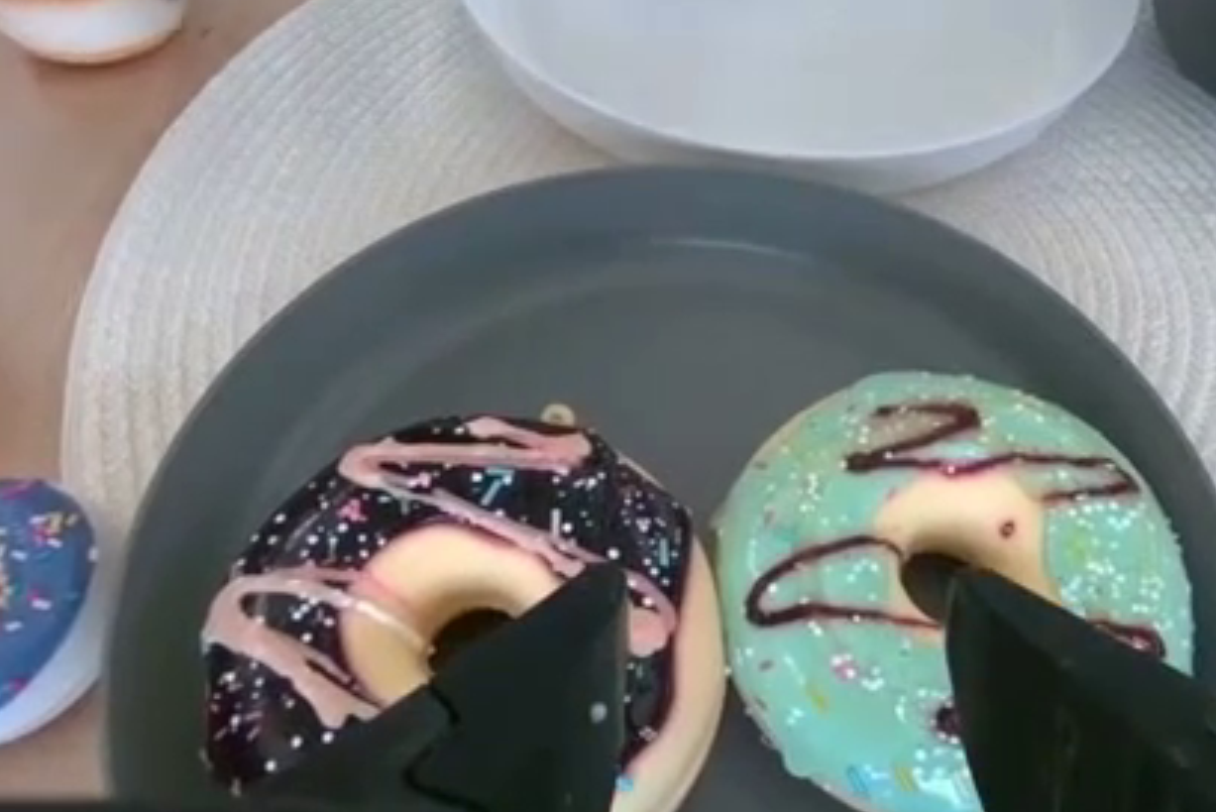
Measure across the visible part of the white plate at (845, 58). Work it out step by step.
Physical size ≈ 15.7 cm
Edges: (503, 62), (1110, 62)
Apparent size = 1110 - 503 = 607 px
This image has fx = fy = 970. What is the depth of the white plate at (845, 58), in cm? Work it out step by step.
Distance = focal length × physical size / apparent size = 970 × 15.7 / 607 = 25.1 cm
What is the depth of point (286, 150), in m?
0.248
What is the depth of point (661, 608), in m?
0.147
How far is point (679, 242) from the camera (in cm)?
22.2
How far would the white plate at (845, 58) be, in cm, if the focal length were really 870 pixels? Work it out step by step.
Distance = focal length × physical size / apparent size = 870 × 15.7 / 607 = 22.5 cm
